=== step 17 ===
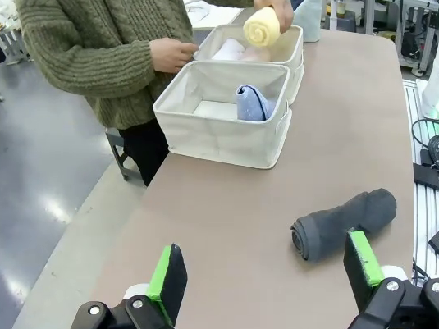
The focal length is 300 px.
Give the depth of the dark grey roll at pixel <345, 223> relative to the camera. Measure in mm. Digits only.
467

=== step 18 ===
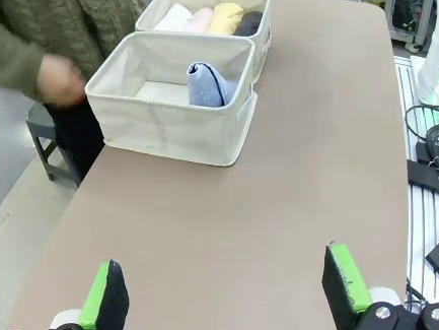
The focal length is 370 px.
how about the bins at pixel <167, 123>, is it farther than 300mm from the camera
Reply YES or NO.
YES

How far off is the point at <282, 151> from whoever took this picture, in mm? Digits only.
685

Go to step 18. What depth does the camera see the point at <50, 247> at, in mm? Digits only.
578

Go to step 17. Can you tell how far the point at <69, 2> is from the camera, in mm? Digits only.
531

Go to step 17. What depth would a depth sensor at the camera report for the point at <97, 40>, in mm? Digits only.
619

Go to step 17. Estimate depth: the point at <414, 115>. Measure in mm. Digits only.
879

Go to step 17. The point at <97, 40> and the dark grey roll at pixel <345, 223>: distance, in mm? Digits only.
654

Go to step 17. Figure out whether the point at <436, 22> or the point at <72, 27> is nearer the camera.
point at <72, 27>

